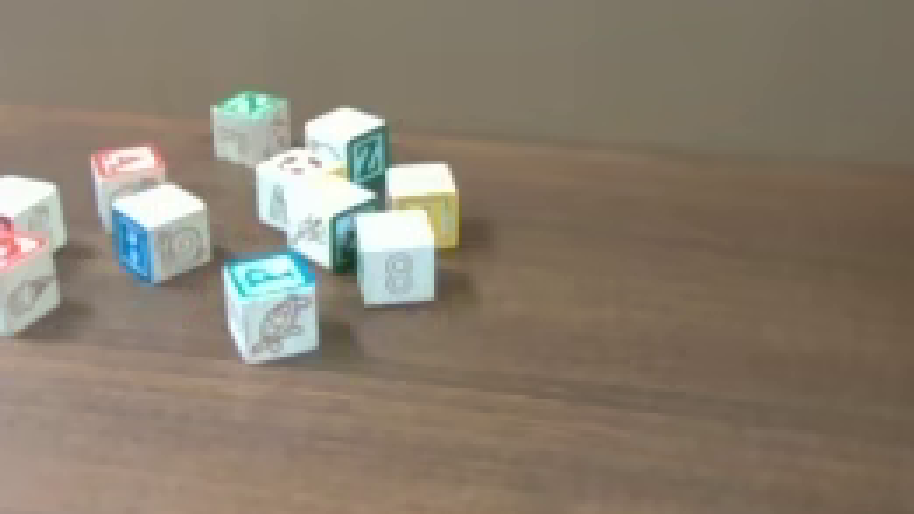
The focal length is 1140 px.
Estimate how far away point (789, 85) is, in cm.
61.6
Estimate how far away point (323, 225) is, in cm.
49.3
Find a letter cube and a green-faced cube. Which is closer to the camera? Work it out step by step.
Letter cube: pixel (264, 281), depth ≈ 43.4 cm
Green-faced cube: pixel (344, 134), depth ≈ 55.3 cm
Compare the depths: 43.4 < 55.3
Closer to the camera: letter cube
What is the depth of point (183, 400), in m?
0.41
